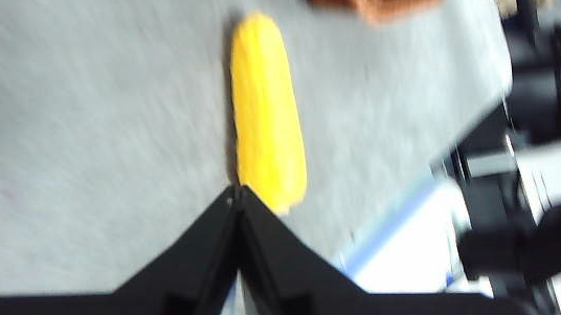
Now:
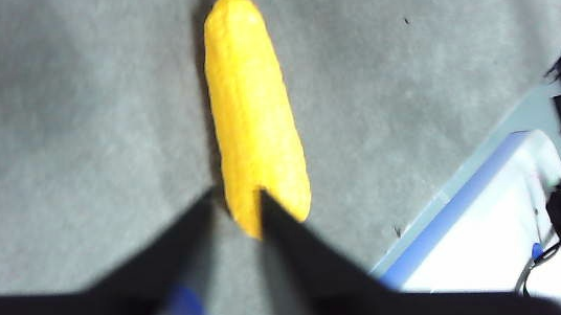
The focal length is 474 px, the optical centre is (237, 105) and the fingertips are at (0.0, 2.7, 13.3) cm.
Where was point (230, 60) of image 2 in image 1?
[257, 65]
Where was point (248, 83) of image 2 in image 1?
[269, 83]
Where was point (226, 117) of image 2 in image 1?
[249, 106]
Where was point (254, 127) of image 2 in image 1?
[272, 116]
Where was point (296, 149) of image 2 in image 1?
[298, 142]
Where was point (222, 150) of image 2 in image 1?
[240, 133]
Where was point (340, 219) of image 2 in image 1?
[313, 216]
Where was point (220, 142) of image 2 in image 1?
[239, 127]
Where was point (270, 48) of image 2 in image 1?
[286, 62]
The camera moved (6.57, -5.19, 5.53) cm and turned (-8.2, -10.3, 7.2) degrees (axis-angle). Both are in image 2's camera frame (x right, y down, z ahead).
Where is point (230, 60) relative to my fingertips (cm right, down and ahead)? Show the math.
In image 1: (257, 65)
Lens distortion: small
Without the rotation = (257, 65) rotated by (8.2, 10.3, -7.2) degrees = (335, -14)
Shift in x = 335 - 230 = 105 px
Pixels from centre = 335 - 237 = 98 px
Depth = (focal length × move right - pixels from centre × move ahead) / shift = (474 × 6.57 - 98 × 5.53) / 105 = (3114.18 - 541.94) / 105 = 2572.24 / 105 = 24.5 cm
Right of the camera = (x - centre x) × depth / focal length = (230 - 237) × 24.5 / 474 = -0.4 cm
Down from the camera = (y - centre y) × depth / focal length = (60 - 105) × 24.5 / 474 = -2.3 cm
Offset = (right, down, depth) - fingertips = (-0.4, -2.3, 24.5) - (0.0, 2.7, 13.3) = (-0.4, -5.0, 11.2) cm
If I closed now, would that point be between the fingertips? no
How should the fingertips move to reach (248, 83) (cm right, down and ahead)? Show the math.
In image 1: (269, 83)
Lens distortion: small
Without the rotation = (269, 83) rotated by (8.2, 10.3, -7.2) degrees = (350, 3)
Shift in x = 350 - 248 = 102 px
Pixels from centre = 350 - 237 = 113 px
Depth = (focal length × move right - pixels from centre × move ahead) / shift = (474 × 6.57 - 113 × 5.53) / 102 = (3114.18 - 624.89) / 102 = 2489.29 / 102 = 24.4 cm
Right of the camera = (x - centre x) × depth / focal length = (248 - 237) × 24.4 / 474 = 0.6 cm
Down from the camera = (y - centre y) × depth / focal length = (83 - 105) × 24.4 / 474 = -1.1 cm
Offset = (right, down, depth) - fingertips = (0.6, -1.1, 24.4) - (0.0, 2.7, 13.3) = (0.6, -3.8, 11.1) cm
If I closed now, would that point be between the fingertips? no
